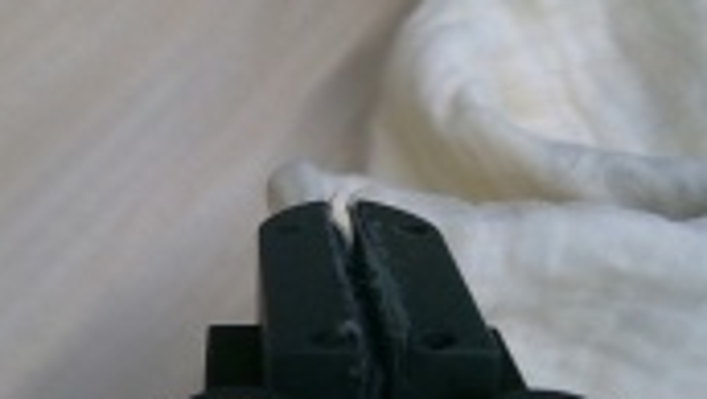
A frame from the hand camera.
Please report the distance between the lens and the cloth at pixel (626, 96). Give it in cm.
18.5

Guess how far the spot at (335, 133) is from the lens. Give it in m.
0.193

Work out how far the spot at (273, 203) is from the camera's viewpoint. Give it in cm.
17.5

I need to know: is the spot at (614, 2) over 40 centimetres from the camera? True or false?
false

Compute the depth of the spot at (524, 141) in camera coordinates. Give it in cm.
16.2

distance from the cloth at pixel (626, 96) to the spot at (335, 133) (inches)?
2.3

